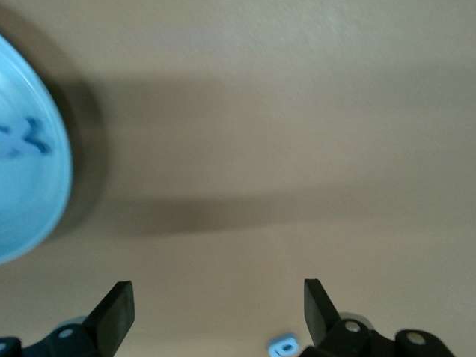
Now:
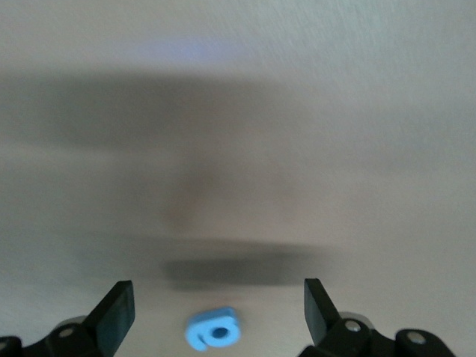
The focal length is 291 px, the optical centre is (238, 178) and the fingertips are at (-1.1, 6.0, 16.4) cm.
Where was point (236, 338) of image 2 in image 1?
[296, 349]
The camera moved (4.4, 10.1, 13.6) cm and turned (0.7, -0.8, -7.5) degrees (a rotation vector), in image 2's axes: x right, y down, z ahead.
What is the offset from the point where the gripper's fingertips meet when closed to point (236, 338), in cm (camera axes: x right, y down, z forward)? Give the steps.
Same point in image 1: (296, 349)
Lens distortion: small
With the camera's turn undone = (296, 349) rotated by (-0.7, 0.8, 7.5) degrees = (277, 361)
Parallax in x = 277 - 236 = 41 px
Pixels from centre = 277 - 238 = 39 px
Depth = (focal length * move right - pixels from centre * move ahead) / parallax = (291 * 4.4 - 39 * 13.6) / 41 = (1280.4 - 530.4) / 41 = 750 / 41 = 18.3 cm
Right of the camera = (x - centre x) * depth / focal length = (236 - 238) * 18.3 / 291 = -0.1 cm
Down from the camera = (y - centre y) * depth / focal length = (338 - 178) * 18.3 / 291 = 10.1 cm
Offset = (right, down, depth) - fingertips = (-0.1, 10.1, 18.3) - (-1.1, 6.0, 16.4) = (1.0, 4.1, 1.9) cm
Between the fingers? no
